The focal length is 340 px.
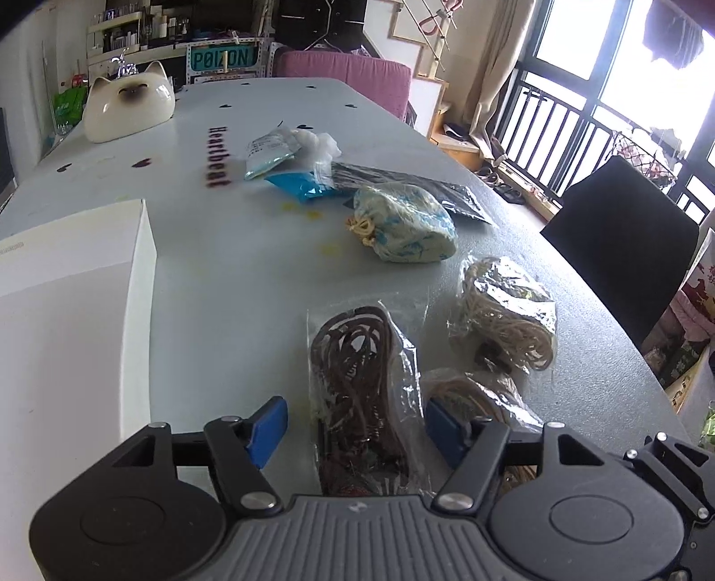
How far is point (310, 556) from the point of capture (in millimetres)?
45

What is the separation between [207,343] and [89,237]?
129 mm

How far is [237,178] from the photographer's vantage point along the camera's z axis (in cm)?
31.0

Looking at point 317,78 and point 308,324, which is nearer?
point 308,324

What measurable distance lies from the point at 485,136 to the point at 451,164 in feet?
7.895

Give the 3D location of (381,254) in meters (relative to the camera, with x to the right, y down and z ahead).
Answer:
(0.019, -0.052, 0.244)

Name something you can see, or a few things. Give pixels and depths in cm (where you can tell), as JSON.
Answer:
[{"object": "white box", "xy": [67, 313]}, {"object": "drawstring pouch", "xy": [402, 224], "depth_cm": 22.8}, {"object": "table", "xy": [232, 286], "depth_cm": 21.3}]

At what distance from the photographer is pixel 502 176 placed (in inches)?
90.13

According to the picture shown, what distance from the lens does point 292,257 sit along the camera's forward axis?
241 millimetres

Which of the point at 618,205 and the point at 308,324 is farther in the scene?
the point at 618,205

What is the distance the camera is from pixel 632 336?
2.623ft

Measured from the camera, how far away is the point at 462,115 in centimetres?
230.1

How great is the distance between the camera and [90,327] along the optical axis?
166 mm

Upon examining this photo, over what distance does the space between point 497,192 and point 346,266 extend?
238.6cm

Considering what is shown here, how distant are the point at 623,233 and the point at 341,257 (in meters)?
0.983

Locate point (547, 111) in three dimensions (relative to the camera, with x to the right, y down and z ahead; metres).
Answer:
(1.438, -1.605, 1.814)

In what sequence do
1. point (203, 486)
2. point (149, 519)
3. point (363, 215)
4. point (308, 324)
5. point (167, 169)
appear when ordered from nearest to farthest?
point (149, 519), point (203, 486), point (308, 324), point (363, 215), point (167, 169)

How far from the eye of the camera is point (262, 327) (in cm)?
19.5
